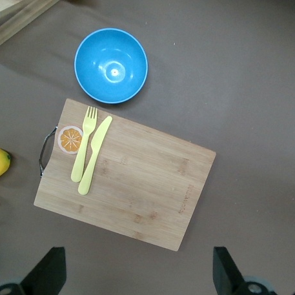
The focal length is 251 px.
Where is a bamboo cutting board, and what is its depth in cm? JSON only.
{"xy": [135, 190], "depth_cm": 53.6}
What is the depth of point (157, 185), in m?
0.536
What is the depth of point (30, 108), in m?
0.516
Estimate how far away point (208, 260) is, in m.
0.579
